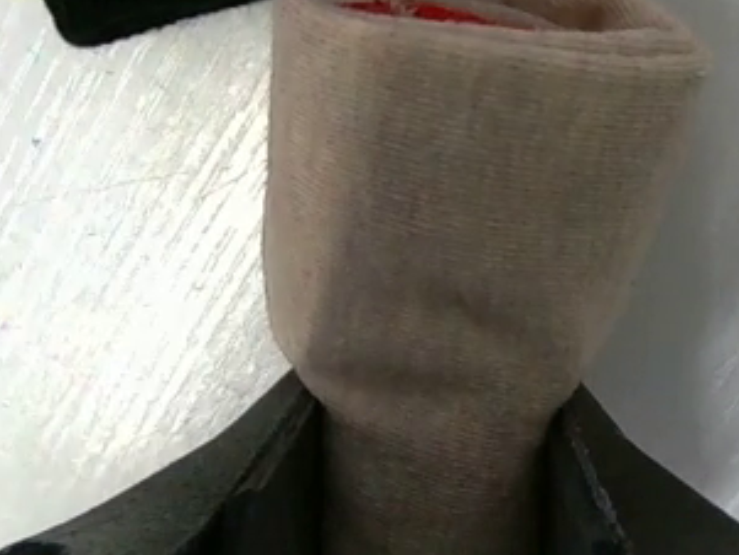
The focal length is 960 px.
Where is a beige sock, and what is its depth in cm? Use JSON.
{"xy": [470, 175], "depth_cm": 9.9}
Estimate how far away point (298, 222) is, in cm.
10.8
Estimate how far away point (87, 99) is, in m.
0.149
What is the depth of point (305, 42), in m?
0.101
